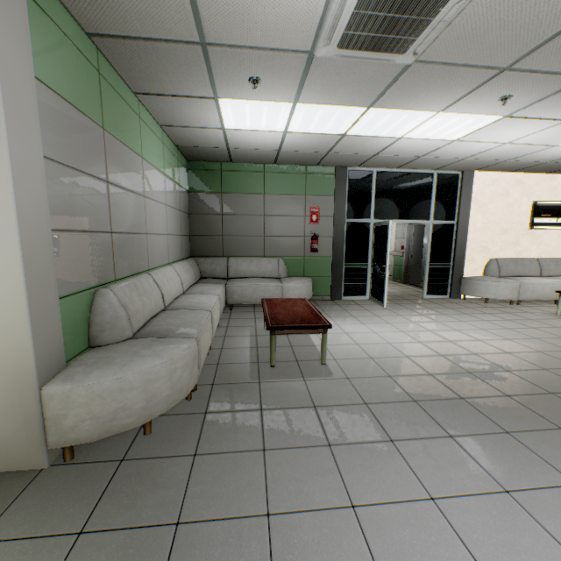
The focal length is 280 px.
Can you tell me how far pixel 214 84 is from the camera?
3227 mm

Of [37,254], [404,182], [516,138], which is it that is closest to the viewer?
[37,254]

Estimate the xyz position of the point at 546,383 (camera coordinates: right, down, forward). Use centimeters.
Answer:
(295, 114, 311)

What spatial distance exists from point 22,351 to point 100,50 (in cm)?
277

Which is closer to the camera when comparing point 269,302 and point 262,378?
point 262,378

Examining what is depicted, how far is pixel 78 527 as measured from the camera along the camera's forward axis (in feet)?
5.00

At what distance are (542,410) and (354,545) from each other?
2.37 meters

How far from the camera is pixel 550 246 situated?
7.68m

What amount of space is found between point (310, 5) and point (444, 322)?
17.2 ft

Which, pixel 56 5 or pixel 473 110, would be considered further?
pixel 473 110

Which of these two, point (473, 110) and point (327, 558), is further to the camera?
point (473, 110)

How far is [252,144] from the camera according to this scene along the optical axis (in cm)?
522

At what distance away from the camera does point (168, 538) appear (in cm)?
147

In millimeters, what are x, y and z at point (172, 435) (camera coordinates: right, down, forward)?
(-865, 1236, 2240)

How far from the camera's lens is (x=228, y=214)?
6676mm

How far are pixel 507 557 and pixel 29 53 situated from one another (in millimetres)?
3933

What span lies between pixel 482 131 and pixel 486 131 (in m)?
0.07

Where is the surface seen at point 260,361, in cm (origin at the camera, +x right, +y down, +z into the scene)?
(-25, 104, 359)

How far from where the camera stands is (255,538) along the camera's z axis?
147cm

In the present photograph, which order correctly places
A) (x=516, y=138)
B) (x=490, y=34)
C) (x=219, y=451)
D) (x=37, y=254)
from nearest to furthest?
(x=37, y=254)
(x=219, y=451)
(x=490, y=34)
(x=516, y=138)

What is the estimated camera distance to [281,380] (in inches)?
122

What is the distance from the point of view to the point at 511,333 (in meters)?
4.77

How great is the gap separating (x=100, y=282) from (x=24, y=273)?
37.0 inches
